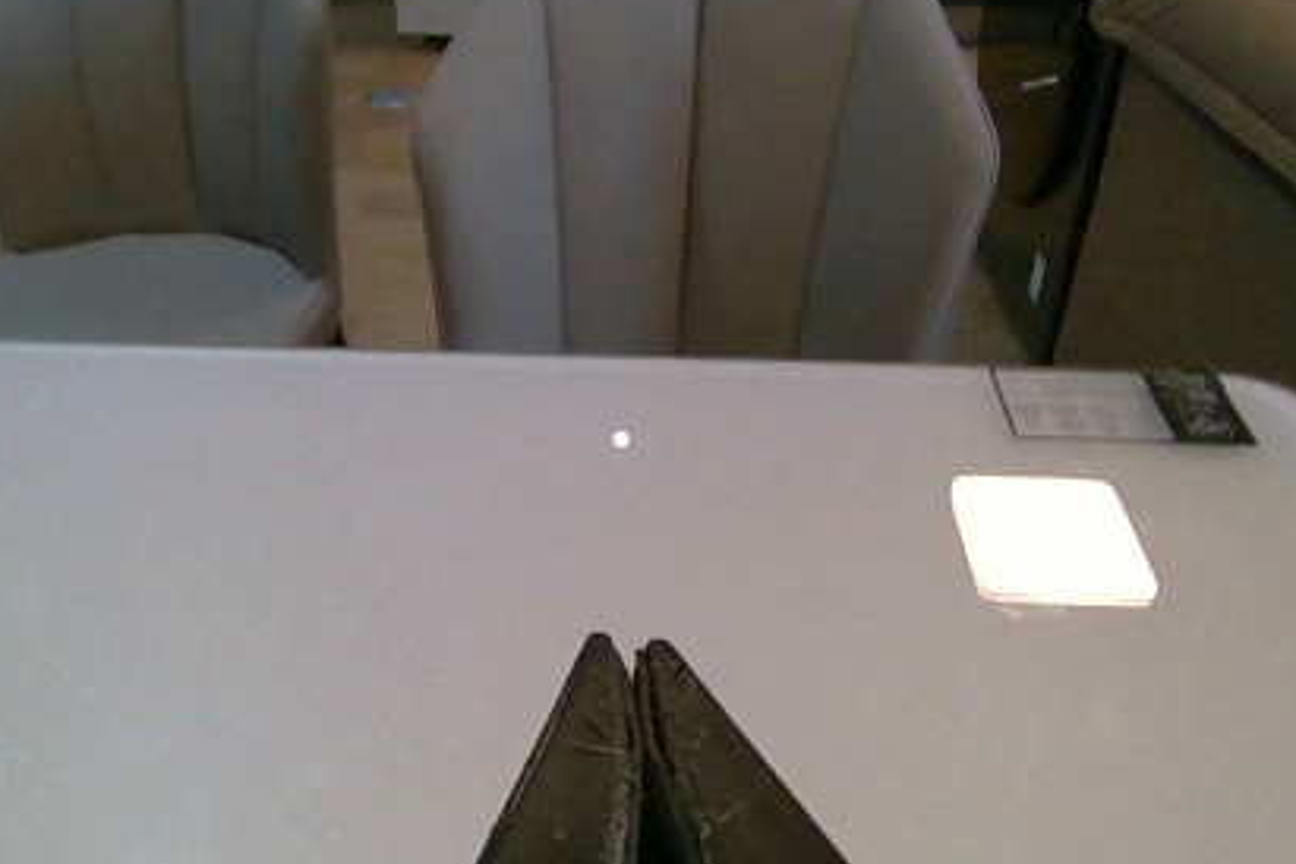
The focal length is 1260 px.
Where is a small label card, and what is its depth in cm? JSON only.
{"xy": [1051, 402], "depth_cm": 79.0}
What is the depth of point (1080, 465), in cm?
73.3
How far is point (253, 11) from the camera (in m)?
1.295
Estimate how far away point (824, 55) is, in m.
1.015
